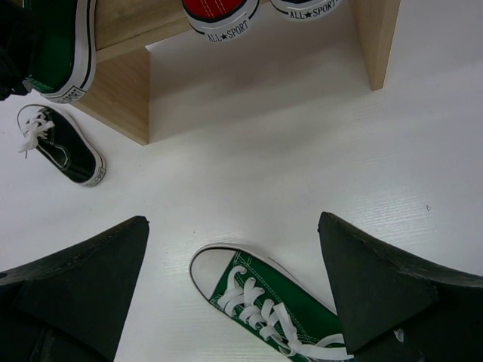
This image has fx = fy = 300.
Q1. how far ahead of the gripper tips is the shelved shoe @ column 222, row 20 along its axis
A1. 16.0 cm

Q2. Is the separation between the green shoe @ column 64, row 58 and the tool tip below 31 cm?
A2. Yes

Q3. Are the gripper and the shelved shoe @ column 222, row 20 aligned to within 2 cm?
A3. No

